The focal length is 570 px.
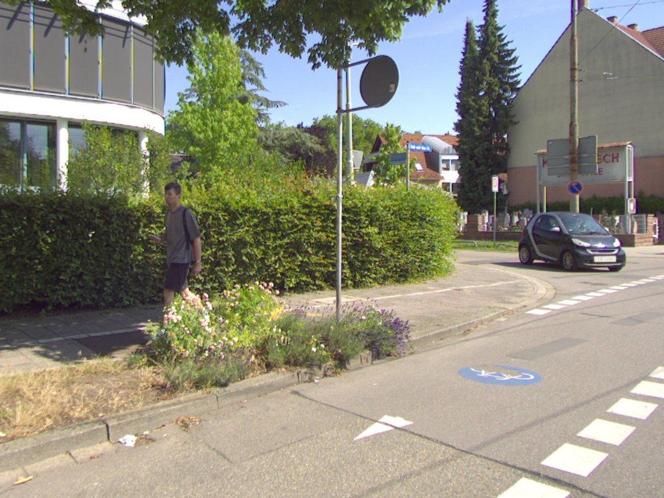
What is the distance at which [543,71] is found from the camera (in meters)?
46.6

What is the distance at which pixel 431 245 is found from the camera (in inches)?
531

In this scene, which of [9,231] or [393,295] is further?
[393,295]

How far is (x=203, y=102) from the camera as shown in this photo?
70.1ft

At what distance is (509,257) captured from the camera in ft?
66.5

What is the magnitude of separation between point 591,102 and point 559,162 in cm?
2116

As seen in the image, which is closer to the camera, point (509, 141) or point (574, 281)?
point (574, 281)

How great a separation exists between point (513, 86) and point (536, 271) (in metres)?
36.5

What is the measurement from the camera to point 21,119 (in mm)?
14753

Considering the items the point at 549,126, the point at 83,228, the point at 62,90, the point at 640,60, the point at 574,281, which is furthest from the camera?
the point at 549,126

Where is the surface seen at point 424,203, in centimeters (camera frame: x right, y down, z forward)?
(200, -98, 1305)

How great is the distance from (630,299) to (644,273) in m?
5.27

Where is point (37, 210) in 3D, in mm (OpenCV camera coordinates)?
(-3958, -481, 7210)

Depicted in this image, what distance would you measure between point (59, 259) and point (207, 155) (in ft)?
45.6

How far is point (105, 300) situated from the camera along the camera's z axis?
8090 mm

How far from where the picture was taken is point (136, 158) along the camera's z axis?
48.3 feet

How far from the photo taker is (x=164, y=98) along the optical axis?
19.1m

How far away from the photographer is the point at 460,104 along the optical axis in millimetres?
50381

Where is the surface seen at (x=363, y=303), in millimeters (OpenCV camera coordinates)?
(479, 830, 9473)

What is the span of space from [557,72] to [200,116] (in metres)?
33.9

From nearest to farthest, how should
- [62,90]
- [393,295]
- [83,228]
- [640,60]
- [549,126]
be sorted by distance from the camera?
1. [83,228]
2. [393,295]
3. [62,90]
4. [640,60]
5. [549,126]

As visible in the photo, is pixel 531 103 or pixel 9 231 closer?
pixel 9 231

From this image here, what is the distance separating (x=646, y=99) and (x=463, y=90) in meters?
13.2
